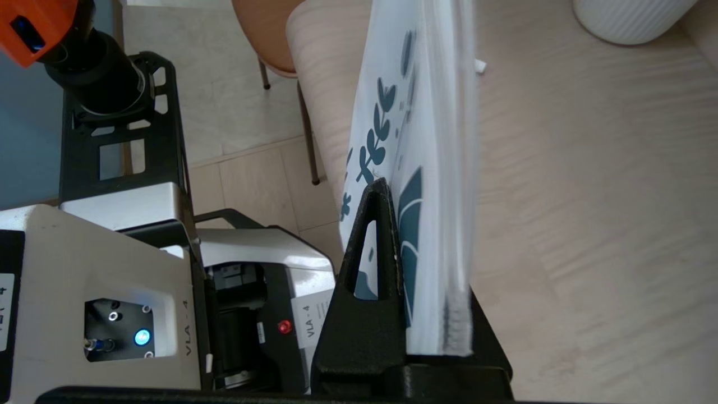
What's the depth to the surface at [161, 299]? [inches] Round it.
approx. 15 inches
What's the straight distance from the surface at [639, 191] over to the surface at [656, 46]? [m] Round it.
approx. 0.16 meters
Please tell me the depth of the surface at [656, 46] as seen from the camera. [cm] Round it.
approx. 35 centimeters
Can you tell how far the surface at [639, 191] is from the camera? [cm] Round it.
approx. 29 centimeters
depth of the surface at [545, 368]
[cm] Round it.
approx. 24 centimeters
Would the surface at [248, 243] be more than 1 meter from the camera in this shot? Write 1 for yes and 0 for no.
0
